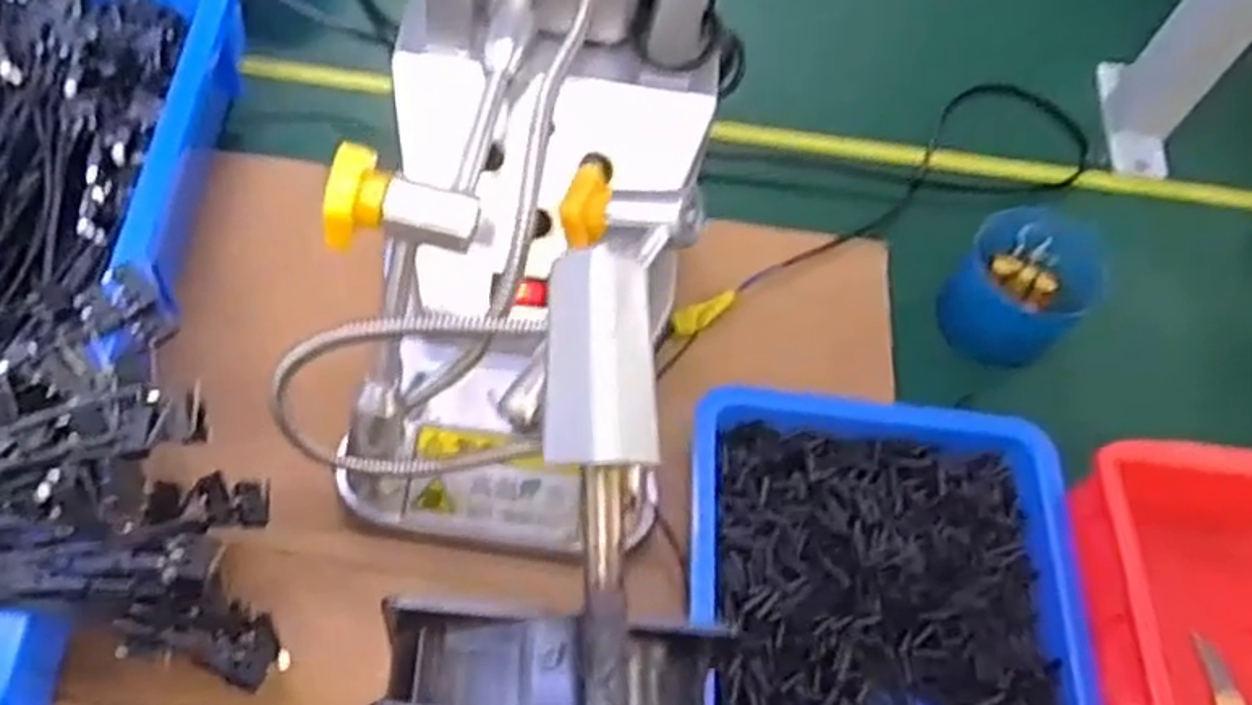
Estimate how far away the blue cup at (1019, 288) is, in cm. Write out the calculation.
Edge pixels: (1067, 217), (971, 361)
True size ≈ 9.0 cm
Size in the image = sqrt((1067 - 971)^2 + (361 - 217)^2) = 173 px
Focal length ≈ 980 px
Depth = focal length * true size / size in the image = 980 * 9.0 / 173 = 51.0 cm
